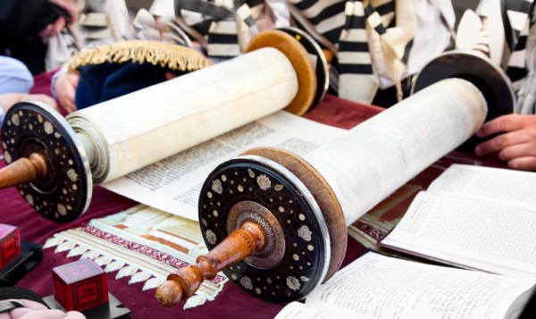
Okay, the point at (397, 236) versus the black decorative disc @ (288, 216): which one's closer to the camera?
The black decorative disc @ (288, 216)
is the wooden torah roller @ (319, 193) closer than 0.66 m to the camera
No
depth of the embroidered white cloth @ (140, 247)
About 1.39 m
